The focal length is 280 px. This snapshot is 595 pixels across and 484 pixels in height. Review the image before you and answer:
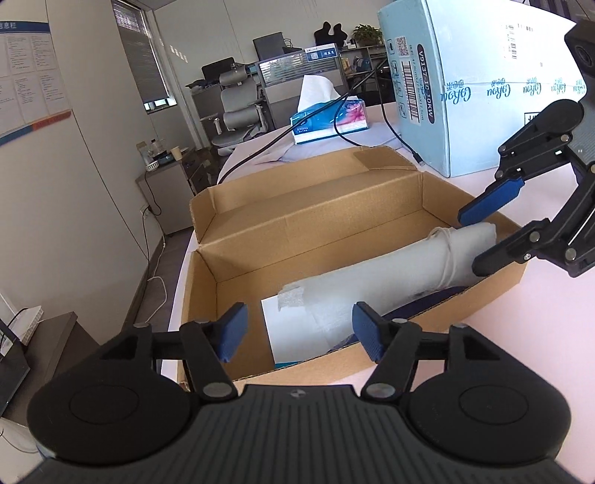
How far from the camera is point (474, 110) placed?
30.4 cm

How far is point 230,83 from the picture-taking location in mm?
2878

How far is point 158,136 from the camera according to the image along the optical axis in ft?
8.153

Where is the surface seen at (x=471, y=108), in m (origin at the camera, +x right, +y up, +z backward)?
(0.243, 0.189, -0.302)

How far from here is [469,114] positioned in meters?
0.308

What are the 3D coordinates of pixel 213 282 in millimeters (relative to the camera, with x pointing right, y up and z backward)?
(-92, -43, -291)

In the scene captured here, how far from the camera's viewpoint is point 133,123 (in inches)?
77.98

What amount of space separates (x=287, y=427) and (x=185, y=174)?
210.7 cm

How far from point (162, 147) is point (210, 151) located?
3.835 feet

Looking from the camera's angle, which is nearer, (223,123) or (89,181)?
(89,181)

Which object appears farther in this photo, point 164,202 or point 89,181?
point 164,202

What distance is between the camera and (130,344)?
0.079 m

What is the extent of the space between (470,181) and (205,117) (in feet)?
11.419

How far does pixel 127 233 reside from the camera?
1.653 meters

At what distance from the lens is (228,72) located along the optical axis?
9.343ft

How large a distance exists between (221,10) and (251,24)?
19.69 inches

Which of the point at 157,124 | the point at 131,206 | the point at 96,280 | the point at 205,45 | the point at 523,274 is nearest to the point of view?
the point at 523,274

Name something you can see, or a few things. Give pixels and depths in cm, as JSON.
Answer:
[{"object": "blue tissue box", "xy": [328, 117], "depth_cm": 51.0}, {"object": "open cardboard box", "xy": [319, 223], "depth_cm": 29.9}, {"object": "large pale blue carton", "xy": [483, 94], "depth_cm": 28.9}]
